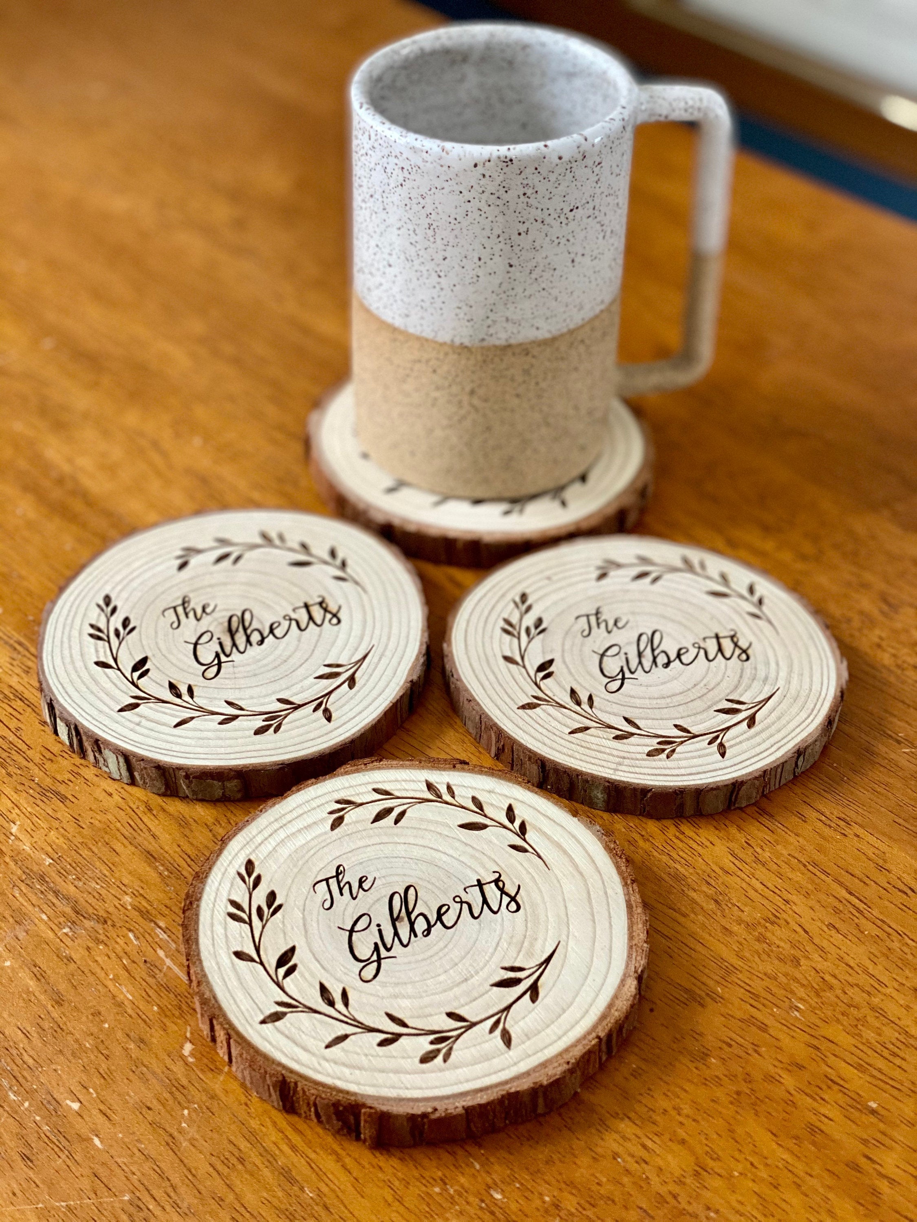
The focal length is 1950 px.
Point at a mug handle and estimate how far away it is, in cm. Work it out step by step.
Pixel: (701, 234)
Edges: (679, 387), (703, 87)
Size in the image = sqrt((703 - 679)^2 + (387 - 87)^2) = 301 px
Real size ≈ 8.8 cm
Depth = focal length * real size / size in the image = 1950 * 8.8 / 301 = 57.0 cm
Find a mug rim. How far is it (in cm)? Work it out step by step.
Pixel: (460, 38)
Edges: (350, 87), (636, 84)
Size in the image = sqrt((636 - 350)^2 + (87 - 84)^2) = 286 px
Real size ≈ 7.7 cm
Depth = focal length * real size / size in the image = 1950 * 7.7 / 286 = 52.5 cm
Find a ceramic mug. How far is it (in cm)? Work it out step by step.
Pixel: (509, 253)
Edges: (476, 495), (538, 26)
Size in the image = sqrt((538 - 476)^2 + (495 - 26)^2) = 473 px
Real size ≈ 13.0 cm
Depth = focal length * real size / size in the image = 1950 * 13.0 / 473 = 53.6 cm
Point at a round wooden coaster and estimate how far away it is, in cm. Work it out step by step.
Pixel: (413, 951)
Edges: (186, 951), (644, 951)
Size in the image = 644 - 186 = 458 px
Real size ≈ 10.6 cm
Depth = focal length * real size / size in the image = 1950 * 10.6 / 458 = 45.1 cm
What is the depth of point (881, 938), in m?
0.474
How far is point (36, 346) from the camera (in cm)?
64.2
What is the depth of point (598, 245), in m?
0.522
